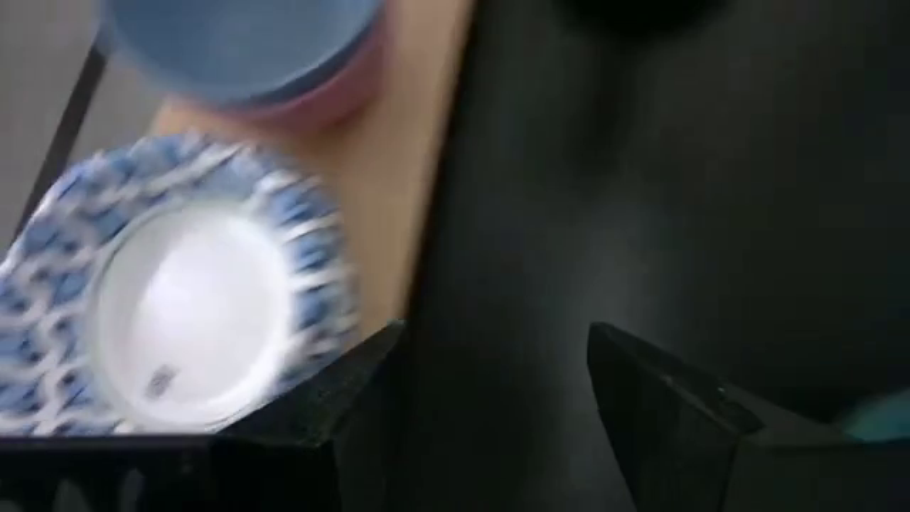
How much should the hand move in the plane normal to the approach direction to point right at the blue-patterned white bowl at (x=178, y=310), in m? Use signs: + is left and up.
+0.180, -0.067
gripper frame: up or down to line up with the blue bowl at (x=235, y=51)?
up
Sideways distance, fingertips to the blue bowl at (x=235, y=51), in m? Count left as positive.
+0.131
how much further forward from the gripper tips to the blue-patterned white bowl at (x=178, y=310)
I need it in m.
0.151
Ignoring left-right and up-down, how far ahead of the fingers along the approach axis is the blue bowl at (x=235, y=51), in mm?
172
